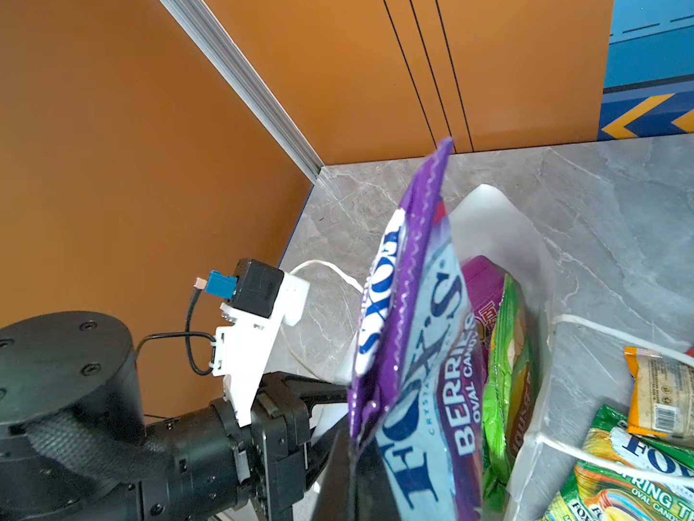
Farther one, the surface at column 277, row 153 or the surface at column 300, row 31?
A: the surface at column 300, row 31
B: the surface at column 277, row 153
B
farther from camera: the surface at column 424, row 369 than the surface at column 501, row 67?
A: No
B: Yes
A
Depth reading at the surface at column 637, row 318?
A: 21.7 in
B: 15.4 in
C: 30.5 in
B
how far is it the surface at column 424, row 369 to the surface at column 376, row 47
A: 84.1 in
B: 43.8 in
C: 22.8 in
C
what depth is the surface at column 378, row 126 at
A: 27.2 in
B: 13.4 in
A
